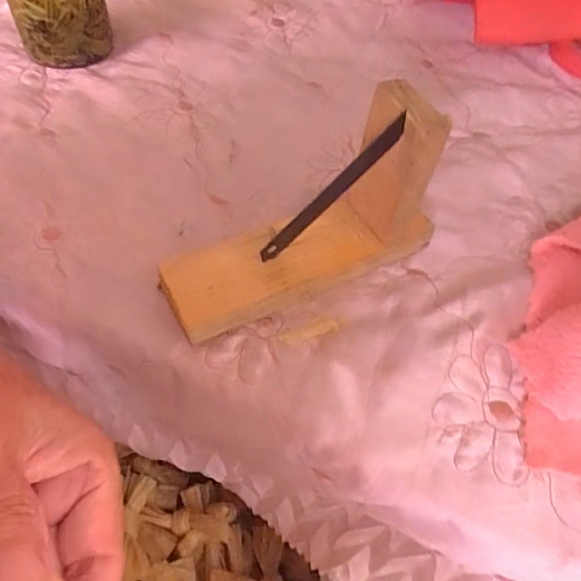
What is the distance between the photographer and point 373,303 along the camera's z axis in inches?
11.53

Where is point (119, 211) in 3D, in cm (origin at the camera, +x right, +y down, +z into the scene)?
(-10.5, -4.8, 32.0)

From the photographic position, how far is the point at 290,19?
47.5 cm

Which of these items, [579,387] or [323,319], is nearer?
[579,387]

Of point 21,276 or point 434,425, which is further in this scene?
point 21,276

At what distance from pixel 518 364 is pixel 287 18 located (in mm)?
369

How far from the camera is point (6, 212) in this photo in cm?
31.4

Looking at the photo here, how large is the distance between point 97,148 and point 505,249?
27.8cm

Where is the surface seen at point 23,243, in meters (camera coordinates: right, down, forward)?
(-0.156, -0.028, 0.304)

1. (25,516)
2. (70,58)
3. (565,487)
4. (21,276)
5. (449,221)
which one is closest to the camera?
(25,516)

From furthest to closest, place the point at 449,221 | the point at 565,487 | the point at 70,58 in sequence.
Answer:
the point at 70,58
the point at 449,221
the point at 565,487

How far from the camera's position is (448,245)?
1.079 feet

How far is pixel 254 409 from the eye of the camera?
259 millimetres

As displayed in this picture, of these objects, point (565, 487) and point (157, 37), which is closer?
point (565, 487)

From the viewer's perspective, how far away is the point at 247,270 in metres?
0.28

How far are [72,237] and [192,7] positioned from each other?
285mm

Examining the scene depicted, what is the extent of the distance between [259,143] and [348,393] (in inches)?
7.63

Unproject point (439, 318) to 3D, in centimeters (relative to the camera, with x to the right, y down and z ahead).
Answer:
(8.1, 1.5, 28.2)

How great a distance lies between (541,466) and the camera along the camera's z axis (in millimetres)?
241

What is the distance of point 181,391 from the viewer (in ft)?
0.93

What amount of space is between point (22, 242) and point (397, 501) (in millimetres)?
251

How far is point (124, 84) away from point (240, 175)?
0.13m

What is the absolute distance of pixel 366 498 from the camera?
0.838ft
